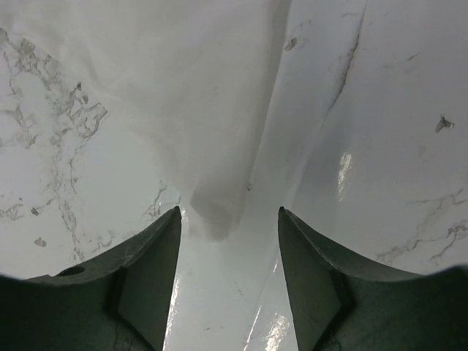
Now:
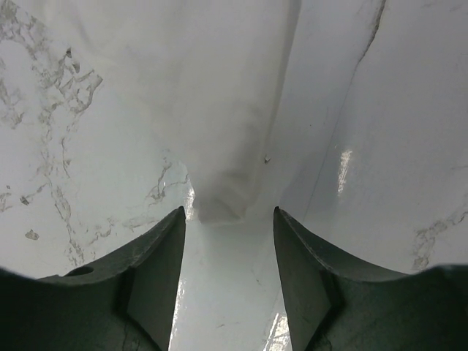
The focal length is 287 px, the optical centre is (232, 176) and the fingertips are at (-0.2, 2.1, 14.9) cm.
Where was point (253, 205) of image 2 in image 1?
[237, 227]
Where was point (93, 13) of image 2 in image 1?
[101, 55]
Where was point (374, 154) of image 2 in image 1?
[341, 187]
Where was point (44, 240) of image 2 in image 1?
[51, 247]
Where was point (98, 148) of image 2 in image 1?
[102, 169]
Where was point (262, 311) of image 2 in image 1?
[243, 317]
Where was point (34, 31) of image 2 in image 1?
[49, 66]
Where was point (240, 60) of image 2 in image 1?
[228, 103]
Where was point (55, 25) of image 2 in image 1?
[67, 63]
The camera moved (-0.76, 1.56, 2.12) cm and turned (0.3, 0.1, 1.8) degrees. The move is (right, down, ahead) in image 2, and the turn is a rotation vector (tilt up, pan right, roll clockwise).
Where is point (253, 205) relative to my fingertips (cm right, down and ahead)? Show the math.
Match in image 1: (237, 227)
Lens distortion: small
Corrected for the turn = (237, 227) rotated by (-0.3, -0.1, -1.8) degrees = (238, 228)
Disparity in y = 228 - 205 = 23 px
Pixels from centre = 228 - 176 = 52 px
Depth = (focal length · move down - pixels from centre · move ahead) / disparity = (287 · 1.56 - 52 · 2.12) / 23 = (447.72 - 110.24) / 23 = 337.48 / 23 = 14.7 cm
Right of the camera = (x - centre x) · depth / focal length = (253 - 232) · 14.7 / 287 = 1.1 cm
Down from the camera = (y - centre y) · depth / focal length = (205 - 176) · 14.7 / 287 = 1.5 cm
From the fingertips = (right, down, depth) - fingertips = (1.1, 1.5, 14.7) - (-0.2, 2.1, 14.9) = (1.3, -0.6, -0.2) cm
Between the fingers? yes
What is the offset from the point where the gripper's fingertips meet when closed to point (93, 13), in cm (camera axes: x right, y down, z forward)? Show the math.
Match in image 1: (101, 55)
Lens distortion: small
Corrected for the turn = (101, 55) rotated by (-0.3, -0.1, -1.8) degrees = (97, 61)
Disparity in y = 61 - 13 = 48 px
Pixels from centre = 61 - 176 = -115 px
Depth = (focal length · move down - pixels from centre · move ahead) / disparity = (287 · 1.56 - (-115) · 2.12) / 48 = (447.72 - (-243.8)) / 48 = 691.52 / 48 = 14.4 cm
Right of the camera ≈ -7.1 cm
Down from the camera ≈ -8.3 cm
From the fingertips = (right, down, depth) - fingertips = (-7.1, -8.3, 14.4) - (-0.2, 2.1, 14.9) = (-6.9, -10.4, -0.5) cm
Between the fingers? no
